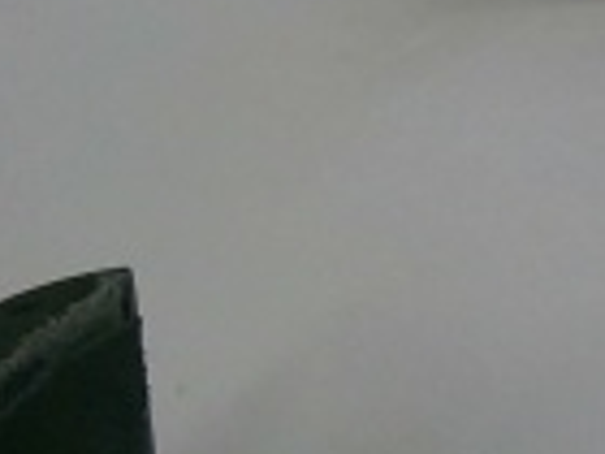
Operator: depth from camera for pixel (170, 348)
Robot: 200 mm.
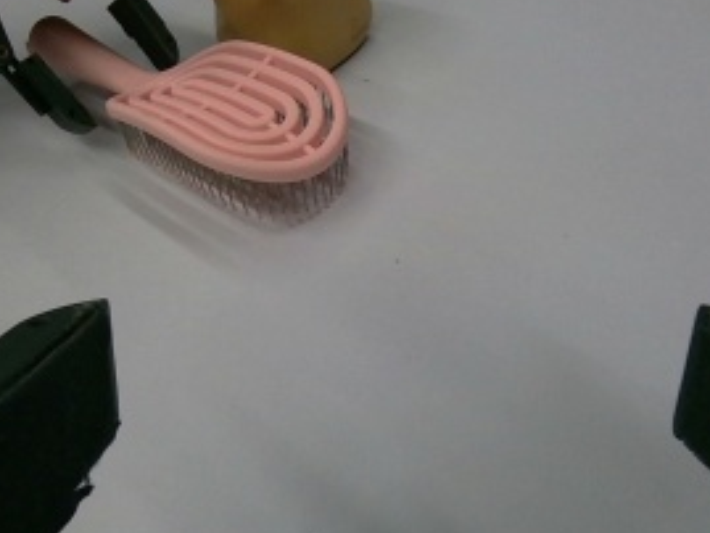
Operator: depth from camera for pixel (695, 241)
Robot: 198 mm.
